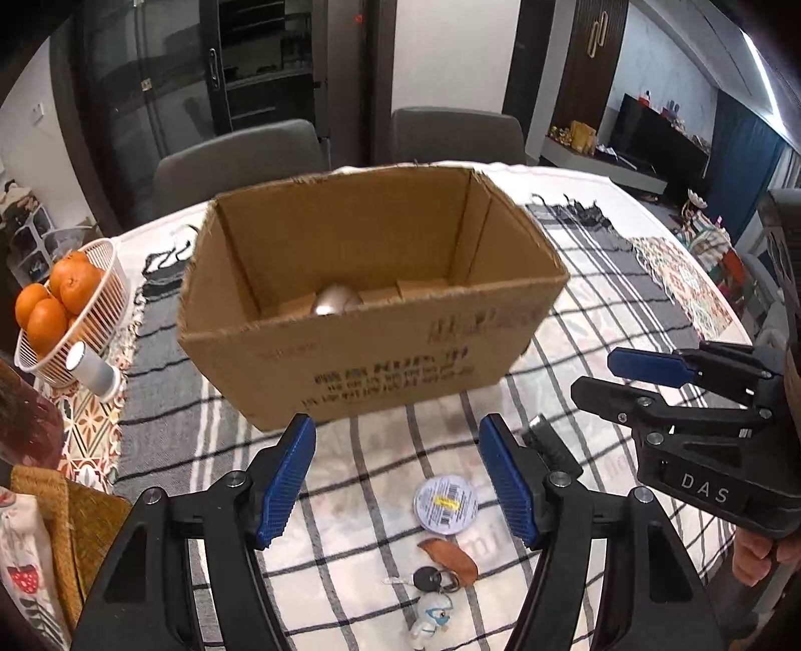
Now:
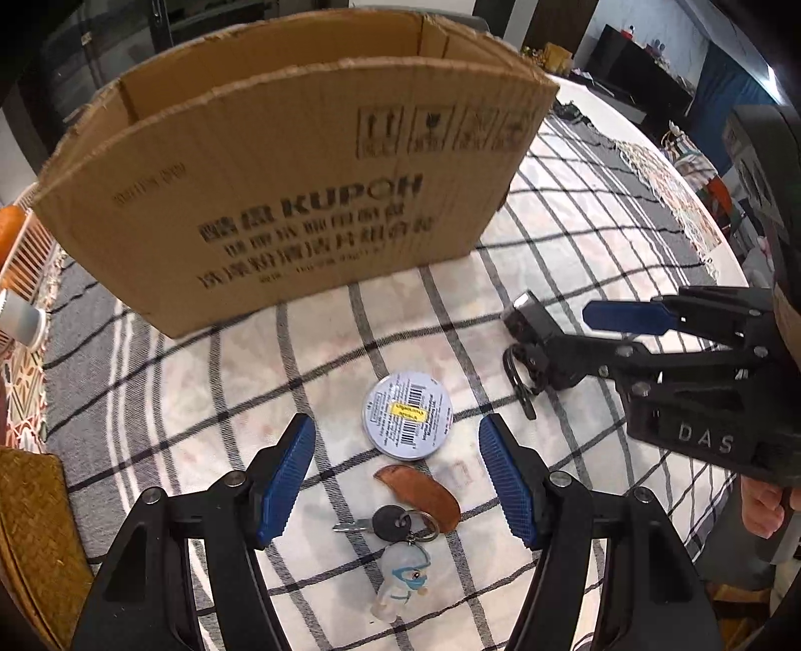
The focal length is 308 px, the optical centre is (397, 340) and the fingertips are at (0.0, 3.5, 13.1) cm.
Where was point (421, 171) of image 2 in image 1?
[468, 344]
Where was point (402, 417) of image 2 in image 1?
[442, 506]
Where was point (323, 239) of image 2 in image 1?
[396, 383]
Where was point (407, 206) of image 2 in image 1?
[456, 363]
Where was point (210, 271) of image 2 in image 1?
[312, 398]
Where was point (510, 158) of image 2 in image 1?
[532, 327]
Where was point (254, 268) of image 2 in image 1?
[343, 397]
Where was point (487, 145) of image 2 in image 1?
[517, 324]
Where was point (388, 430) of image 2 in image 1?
[431, 515]
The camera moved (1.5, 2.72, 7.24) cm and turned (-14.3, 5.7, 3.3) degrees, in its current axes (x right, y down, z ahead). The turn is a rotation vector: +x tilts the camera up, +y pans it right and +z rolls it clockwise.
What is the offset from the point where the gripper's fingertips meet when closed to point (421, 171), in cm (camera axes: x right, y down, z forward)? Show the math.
Same point in image 1: (468, 344)
Lens distortion: too large to triangulate
Depth ~ 12.3 cm
Right of the camera ~ 1.1 cm
Down from the camera ~ -7.6 cm
From the fingertips = (right, down, depth) - fingertips = (1.1, -7.6, 12.3) - (0.0, 3.5, 13.1) = (1.1, -11.1, -0.8) cm
Between the fingers? no
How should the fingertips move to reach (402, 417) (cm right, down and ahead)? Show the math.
Same point in image 1: (442, 506)
Lens distortion: too large to triangulate
Depth ~ 16.1 cm
Right of the camera = (x - centre x) * depth / focal length = (402 - 397) * 16.1 / 308 = 0.3 cm
Down from the camera = (y - centre y) * depth / focal length = (417 - 340) * 16.1 / 308 = 4.0 cm
From the fingertips = (right, down, depth) - fingertips = (0.3, 4.0, 16.1) - (0.0, 3.5, 13.1) = (0.3, 0.5, 3.0) cm
Between the fingers? no
